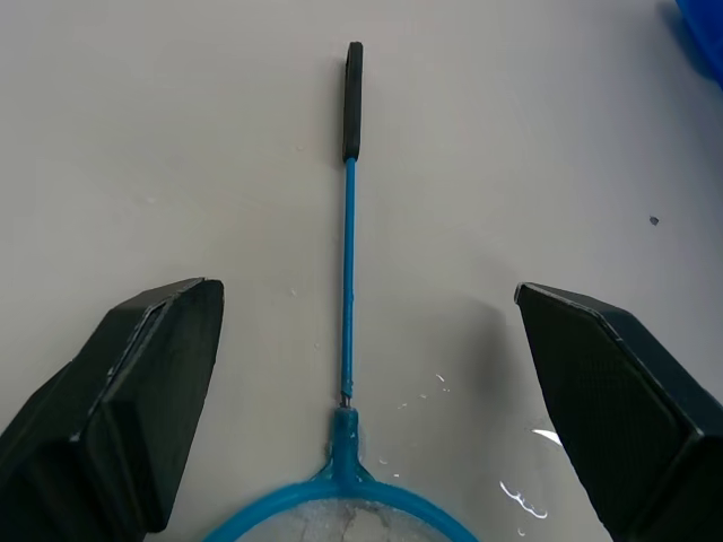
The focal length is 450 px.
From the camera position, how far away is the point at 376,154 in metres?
0.12

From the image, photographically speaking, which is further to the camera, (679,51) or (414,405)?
(679,51)

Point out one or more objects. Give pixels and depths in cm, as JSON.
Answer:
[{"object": "thin stick handle", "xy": [348, 272], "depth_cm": 10.9}]

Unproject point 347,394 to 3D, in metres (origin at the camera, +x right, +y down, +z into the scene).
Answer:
(-0.002, 0.028, 0.098)

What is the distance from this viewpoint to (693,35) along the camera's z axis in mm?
170

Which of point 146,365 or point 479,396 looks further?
point 479,396

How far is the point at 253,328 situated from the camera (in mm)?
104

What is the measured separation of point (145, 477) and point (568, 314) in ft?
0.24

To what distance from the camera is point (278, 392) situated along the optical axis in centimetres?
9.9

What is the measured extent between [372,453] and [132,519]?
49 mm

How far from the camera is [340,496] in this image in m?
0.09

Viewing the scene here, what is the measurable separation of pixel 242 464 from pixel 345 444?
0.071 feet

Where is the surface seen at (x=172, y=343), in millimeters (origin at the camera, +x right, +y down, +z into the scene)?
(-30, 12, 72)

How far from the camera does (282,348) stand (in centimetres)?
10.3

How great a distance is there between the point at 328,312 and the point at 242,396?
2.7cm

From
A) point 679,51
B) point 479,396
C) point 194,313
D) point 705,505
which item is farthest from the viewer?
point 679,51

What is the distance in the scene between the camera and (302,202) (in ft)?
0.38

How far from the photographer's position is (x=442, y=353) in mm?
107
